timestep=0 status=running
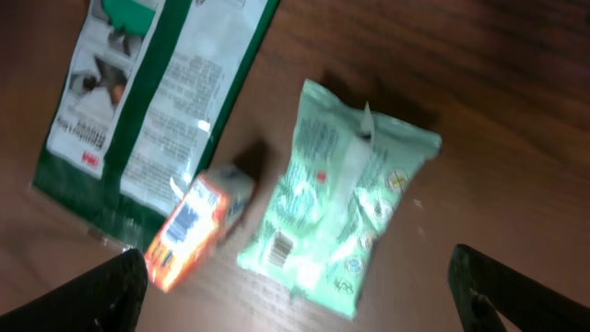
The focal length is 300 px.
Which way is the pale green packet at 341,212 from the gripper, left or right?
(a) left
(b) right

b

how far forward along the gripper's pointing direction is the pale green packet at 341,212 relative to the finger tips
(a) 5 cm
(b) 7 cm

b

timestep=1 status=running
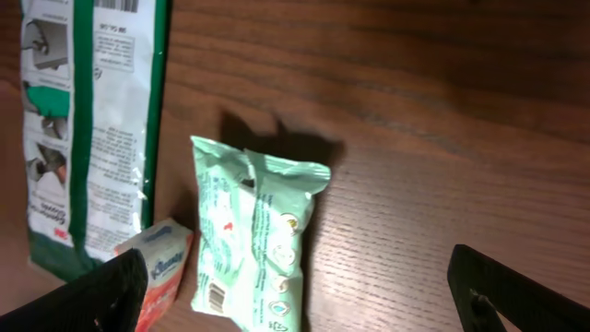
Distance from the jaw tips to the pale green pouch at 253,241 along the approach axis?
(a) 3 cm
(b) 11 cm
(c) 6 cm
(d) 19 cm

c

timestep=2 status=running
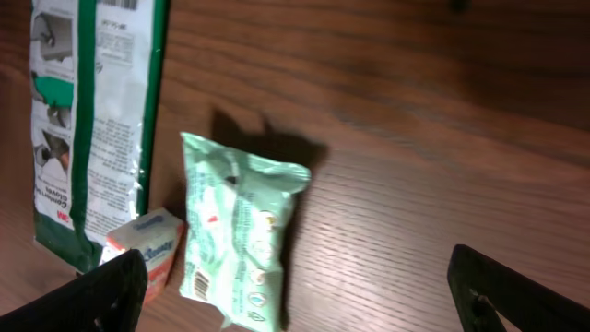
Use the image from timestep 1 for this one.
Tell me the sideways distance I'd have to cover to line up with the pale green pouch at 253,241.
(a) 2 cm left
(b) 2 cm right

a

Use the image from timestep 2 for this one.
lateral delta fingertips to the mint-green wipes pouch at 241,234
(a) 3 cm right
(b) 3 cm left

b

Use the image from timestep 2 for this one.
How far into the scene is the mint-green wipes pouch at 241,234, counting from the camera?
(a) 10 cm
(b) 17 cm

b

